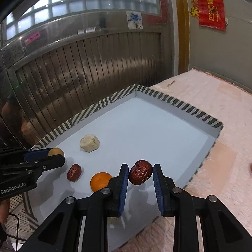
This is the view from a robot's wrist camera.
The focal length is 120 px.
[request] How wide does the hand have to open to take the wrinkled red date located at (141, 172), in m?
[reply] Approx. 0.028 m
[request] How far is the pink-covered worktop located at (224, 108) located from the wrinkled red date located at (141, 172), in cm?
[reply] Approx. 29.5 cm
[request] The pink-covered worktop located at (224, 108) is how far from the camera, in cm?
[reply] Approx. 25.6 cm
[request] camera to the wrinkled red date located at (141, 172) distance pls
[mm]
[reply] Approx. 115 mm
